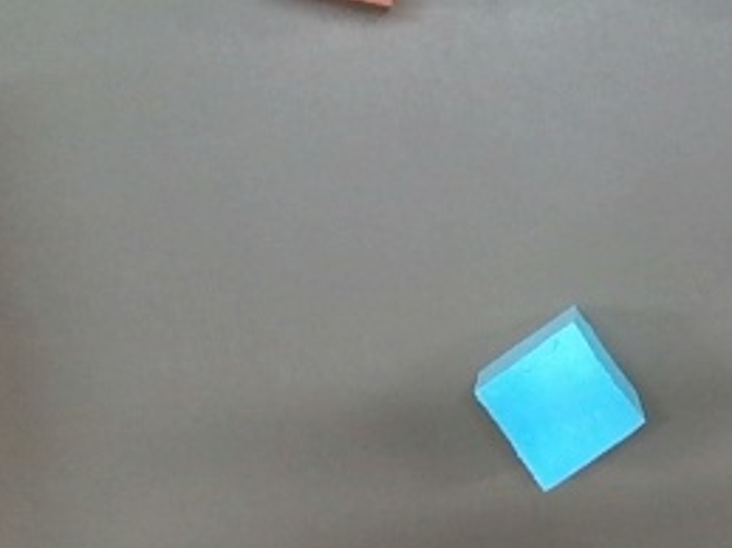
Work out how far point x=408, y=247 is from the camera's viewpoint. I need it in millimetres. Digits only. Answer: 572
How far away from the viewer does point x=377, y=388 sit (millimetres)? Digits only. Answer: 583
depth from camera for point x=414, y=422
I need it in millimetres. Digits only. Answer: 582
What's the spatial distance between point x=408, y=247 and point x=83, y=377 (millimetres)? Digits only. Answer: 187
How far from the camera would you say point x=617, y=60 is (millimetres)? Digits only. Answer: 544
If you measured straight from point x=377, y=388 to point x=617, y=60 with a ruler, what would you get (millimetres)? Digits only. Answer: 210
Tell me if point x=83, y=377 is beyond 1400 millimetres from the camera. (Y/N) Answer: N
